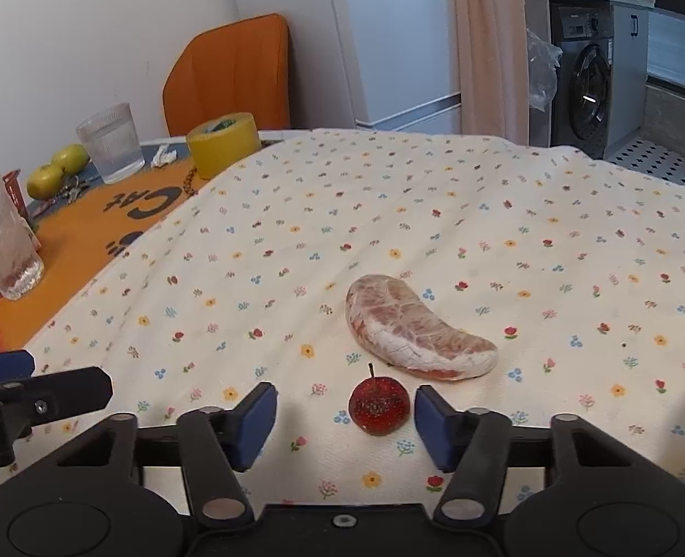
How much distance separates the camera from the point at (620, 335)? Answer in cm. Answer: Its depth is about 17.6 centimetres.
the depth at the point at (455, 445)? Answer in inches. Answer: Roughly 3.6 inches from the viewpoint.
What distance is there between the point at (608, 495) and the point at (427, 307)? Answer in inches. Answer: It comes to 6.6 inches.
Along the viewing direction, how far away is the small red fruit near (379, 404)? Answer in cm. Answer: Close to 15.9 centimetres.
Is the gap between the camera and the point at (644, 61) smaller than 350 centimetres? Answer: yes
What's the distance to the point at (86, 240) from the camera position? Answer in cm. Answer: 38.2 centimetres from the camera.
